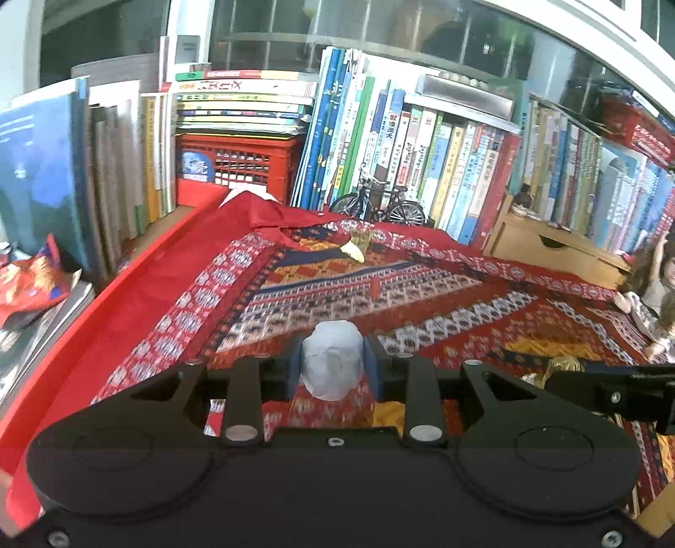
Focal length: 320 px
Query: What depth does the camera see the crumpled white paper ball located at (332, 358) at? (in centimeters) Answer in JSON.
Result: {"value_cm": 12.2}
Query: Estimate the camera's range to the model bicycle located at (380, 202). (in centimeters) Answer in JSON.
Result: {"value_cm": 53.6}
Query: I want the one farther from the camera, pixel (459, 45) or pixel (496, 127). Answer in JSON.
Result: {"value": "pixel (459, 45)"}
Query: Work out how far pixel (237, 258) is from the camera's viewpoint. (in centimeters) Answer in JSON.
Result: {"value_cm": 38.7}
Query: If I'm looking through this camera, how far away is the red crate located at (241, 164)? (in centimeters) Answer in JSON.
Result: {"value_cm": 49.7}
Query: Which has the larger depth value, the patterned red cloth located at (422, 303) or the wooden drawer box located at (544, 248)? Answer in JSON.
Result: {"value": "wooden drawer box"}
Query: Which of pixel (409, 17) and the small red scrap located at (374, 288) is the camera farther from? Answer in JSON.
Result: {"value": "pixel (409, 17)"}
